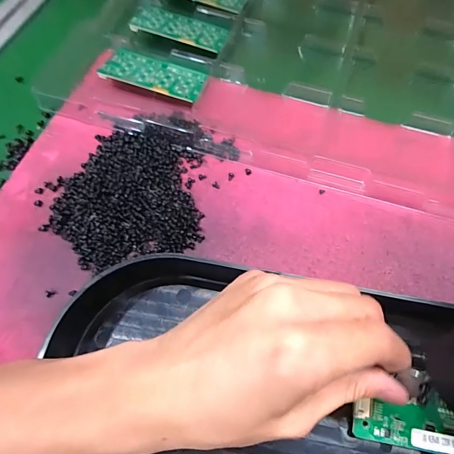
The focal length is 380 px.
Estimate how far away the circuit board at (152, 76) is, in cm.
35.6
